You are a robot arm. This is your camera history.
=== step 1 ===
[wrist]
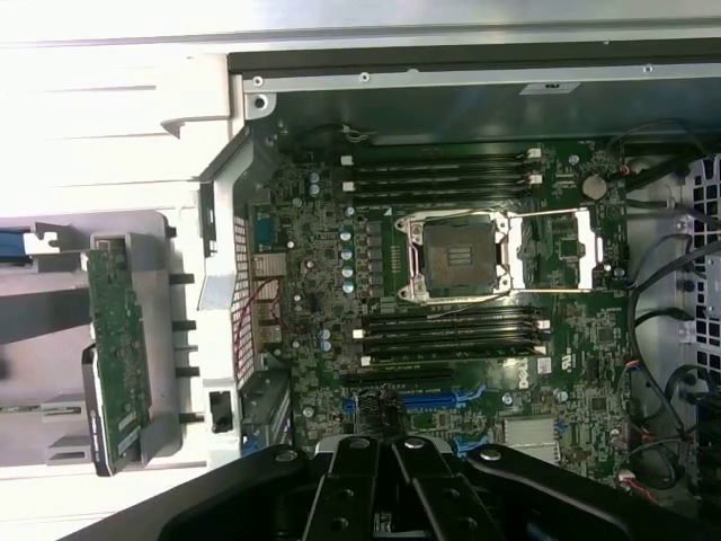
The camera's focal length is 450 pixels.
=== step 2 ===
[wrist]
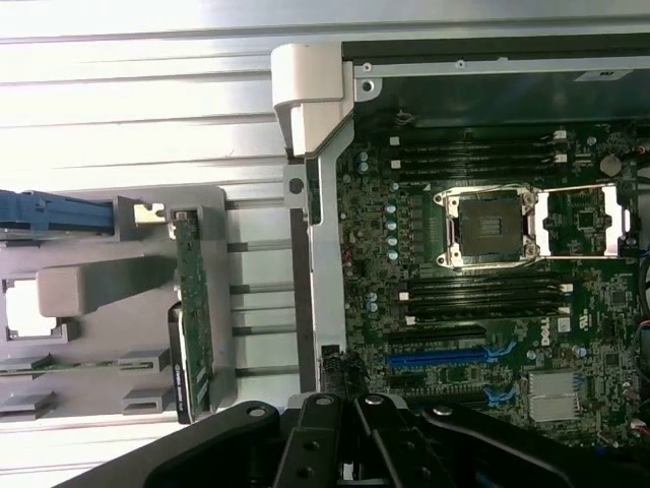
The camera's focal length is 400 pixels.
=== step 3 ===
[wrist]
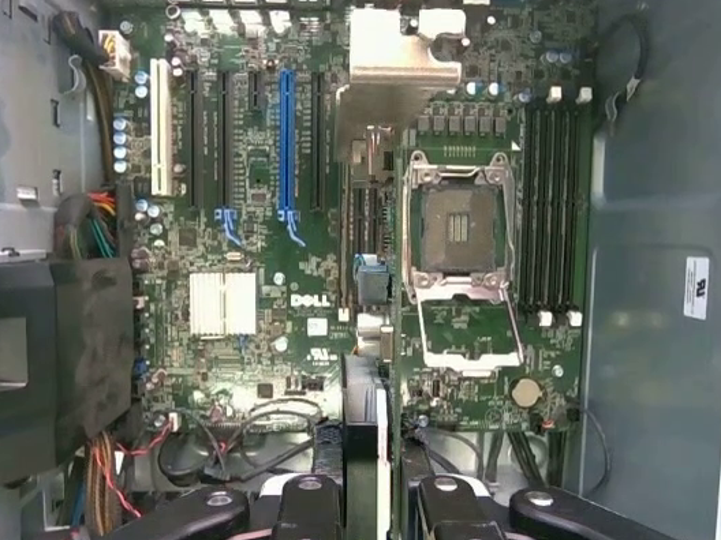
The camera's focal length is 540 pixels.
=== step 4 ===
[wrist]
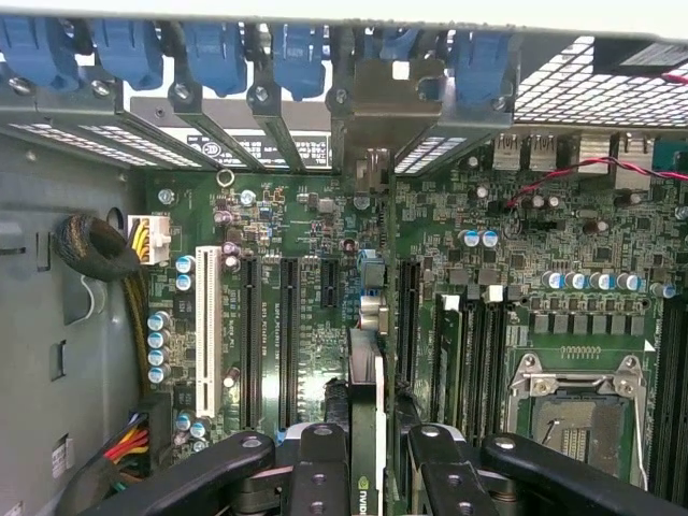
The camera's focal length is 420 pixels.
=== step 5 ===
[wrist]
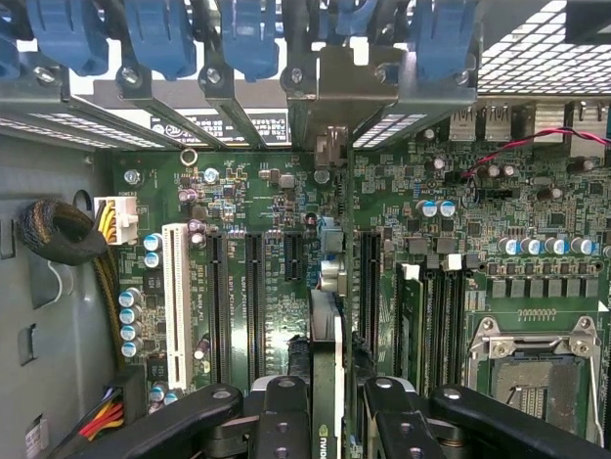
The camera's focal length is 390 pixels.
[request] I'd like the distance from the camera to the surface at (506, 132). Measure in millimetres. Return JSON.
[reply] {"value_mm": 189}
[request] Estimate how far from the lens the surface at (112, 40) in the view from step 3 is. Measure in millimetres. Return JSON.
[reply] {"value_mm": 324}
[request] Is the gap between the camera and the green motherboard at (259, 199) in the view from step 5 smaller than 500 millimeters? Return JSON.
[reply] {"value": true}
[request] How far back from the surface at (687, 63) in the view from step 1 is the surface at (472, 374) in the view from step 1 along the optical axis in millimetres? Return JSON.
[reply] {"value_mm": 153}
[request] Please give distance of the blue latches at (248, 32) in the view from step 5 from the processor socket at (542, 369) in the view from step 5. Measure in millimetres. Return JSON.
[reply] {"value_mm": 232}
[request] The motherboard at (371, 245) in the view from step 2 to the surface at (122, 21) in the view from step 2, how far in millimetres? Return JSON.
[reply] {"value_mm": 308}
